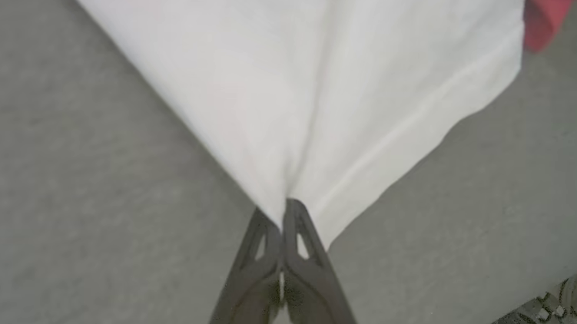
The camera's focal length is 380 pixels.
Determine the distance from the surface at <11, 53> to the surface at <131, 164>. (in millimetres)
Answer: Best guess: 44mm.
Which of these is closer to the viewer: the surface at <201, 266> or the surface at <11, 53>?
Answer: The surface at <11, 53> is closest.
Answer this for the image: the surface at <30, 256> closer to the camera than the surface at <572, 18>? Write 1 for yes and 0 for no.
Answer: 1
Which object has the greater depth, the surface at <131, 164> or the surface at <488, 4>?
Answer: The surface at <488, 4> is the more distant one.
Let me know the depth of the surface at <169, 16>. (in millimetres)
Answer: That's 112mm.
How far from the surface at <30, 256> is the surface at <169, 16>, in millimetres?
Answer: roughly 83mm
